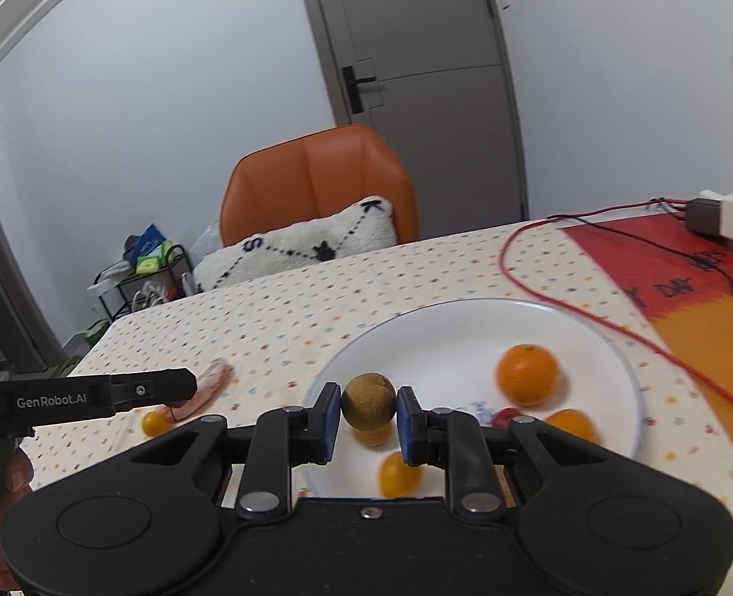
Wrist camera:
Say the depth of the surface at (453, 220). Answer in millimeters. Depth: 1900 millimeters.
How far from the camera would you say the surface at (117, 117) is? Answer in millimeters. Approximately 1590 millimeters.
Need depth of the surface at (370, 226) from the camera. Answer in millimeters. Its depth is about 830 millimeters.
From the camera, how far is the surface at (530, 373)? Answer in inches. I'd estimate 8.4 inches.
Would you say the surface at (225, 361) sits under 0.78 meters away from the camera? Yes
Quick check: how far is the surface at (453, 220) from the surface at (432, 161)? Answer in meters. Approximately 0.334 meters.
